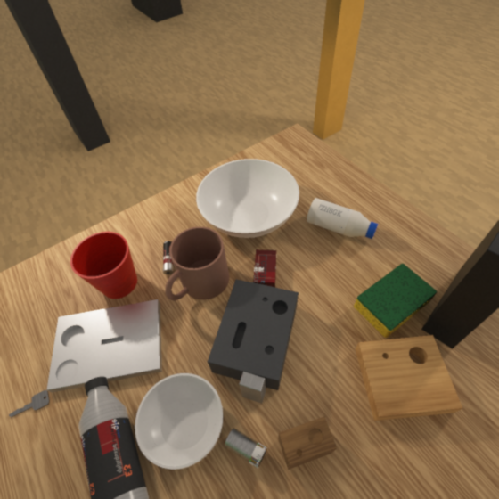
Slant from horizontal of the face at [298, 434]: 0 degrees
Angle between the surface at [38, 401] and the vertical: 89 degrees
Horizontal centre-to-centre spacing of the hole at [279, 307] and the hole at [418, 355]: 0.206 m
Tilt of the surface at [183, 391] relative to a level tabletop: 36 degrees
